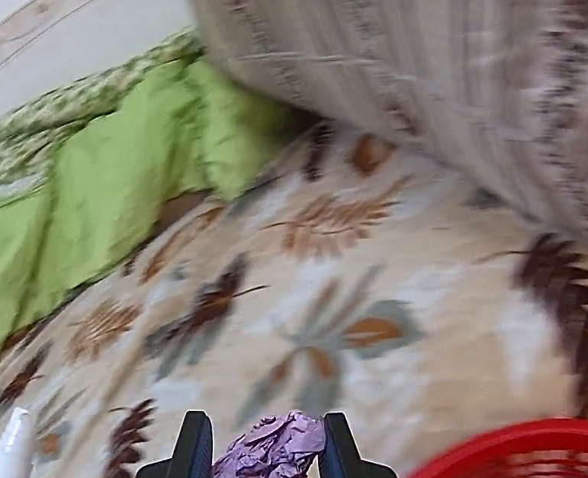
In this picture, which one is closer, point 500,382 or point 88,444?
point 500,382

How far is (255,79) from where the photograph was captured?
2.417ft

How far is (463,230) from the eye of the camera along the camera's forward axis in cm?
39.4

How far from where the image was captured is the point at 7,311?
72.0cm

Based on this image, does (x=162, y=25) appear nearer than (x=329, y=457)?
No

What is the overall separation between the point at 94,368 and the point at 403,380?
0.389 metres

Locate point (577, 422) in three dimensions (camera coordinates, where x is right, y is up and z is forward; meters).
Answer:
(0.152, -0.090, 0.201)

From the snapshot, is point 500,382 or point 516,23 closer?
point 516,23

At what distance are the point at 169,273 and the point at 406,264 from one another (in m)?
0.358

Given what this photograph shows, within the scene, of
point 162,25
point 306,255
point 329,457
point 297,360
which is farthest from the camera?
point 162,25

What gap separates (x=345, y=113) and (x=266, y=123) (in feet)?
0.693

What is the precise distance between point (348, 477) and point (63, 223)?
0.827 m

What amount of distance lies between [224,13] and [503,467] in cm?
67.3

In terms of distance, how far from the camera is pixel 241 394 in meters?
0.357

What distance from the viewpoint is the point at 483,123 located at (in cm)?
30.6

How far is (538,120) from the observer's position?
245 millimetres

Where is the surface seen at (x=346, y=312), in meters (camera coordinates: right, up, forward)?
(0.044, -0.060, 0.382)

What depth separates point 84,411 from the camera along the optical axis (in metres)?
0.447

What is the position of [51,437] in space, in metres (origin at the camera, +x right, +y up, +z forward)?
(-0.268, -0.214, 0.433)

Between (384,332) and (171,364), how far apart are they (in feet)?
0.734

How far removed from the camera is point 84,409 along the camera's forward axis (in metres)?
0.451

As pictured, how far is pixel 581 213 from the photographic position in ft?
0.885

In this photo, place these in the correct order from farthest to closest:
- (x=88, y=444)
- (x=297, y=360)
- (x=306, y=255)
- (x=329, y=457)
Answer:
1. (x=306, y=255)
2. (x=88, y=444)
3. (x=297, y=360)
4. (x=329, y=457)
